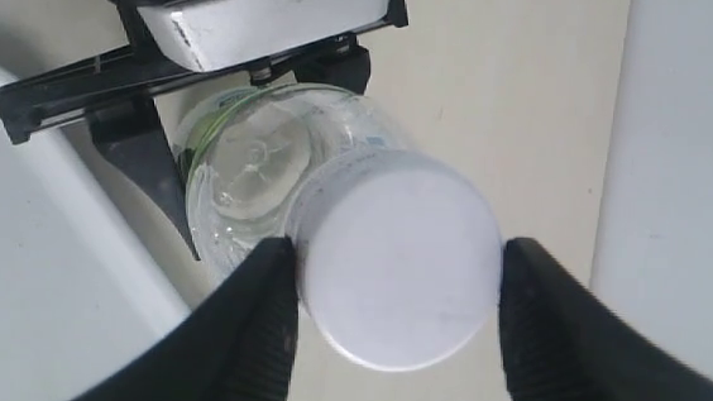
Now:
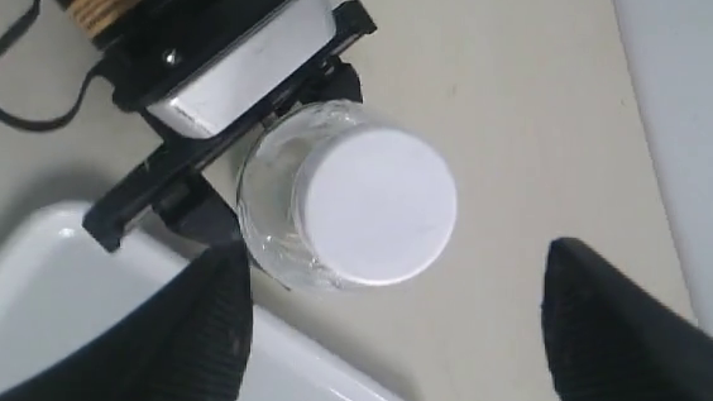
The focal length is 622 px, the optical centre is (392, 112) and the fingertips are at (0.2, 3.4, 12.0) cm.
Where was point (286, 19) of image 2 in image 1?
out of view
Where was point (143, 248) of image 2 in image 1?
[55, 154]
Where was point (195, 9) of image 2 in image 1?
out of view
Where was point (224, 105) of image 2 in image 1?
[230, 44]
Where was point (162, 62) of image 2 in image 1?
out of view
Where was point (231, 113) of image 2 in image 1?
[234, 56]
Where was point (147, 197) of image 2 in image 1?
[82, 100]
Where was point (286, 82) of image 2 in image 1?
[302, 47]
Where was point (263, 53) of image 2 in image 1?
[301, 4]
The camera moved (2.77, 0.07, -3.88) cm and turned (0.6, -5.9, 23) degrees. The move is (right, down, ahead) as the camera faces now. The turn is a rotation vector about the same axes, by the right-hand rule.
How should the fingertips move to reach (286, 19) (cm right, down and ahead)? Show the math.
In image 1: out of view, so can't triangulate
Estimated depth ≈ 22.4 cm
Right of the camera = (x − centre x) × depth / focal length = (286 − 392) × 22.4 / 622 = -3.8 cm
Down from the camera = (y − centre y) × depth / focal length = (19 − 112) × 22.4 / 622 = -3.3 cm
From the fingertips = (right, down, depth) − fingertips = (-3.8, -3.3, 22.4) − (0.2, 3.4, 12.0) = (-4.0, -6.7, 10.4) cm
Is that point where the fingertips would close? no
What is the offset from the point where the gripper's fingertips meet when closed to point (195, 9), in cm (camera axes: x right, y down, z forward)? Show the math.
In image 1: out of view, so can't triangulate
Estimated depth ≈ 25.3 cm
Right of the camera = (x − centre x) × depth / focal length = (195 − 392) × 25.3 / 622 = -8.0 cm
Down from the camera = (y − centre y) × depth / focal length = (9 − 112) × 25.3 / 622 = -4.2 cm
From the fingertips = (right, down, depth) − fingertips = (-8.0, -4.2, 25.3) − (0.2, 3.4, 12.0) = (-8.2, -7.6, 13.3) cm
Is that point where the fingertips would close? no
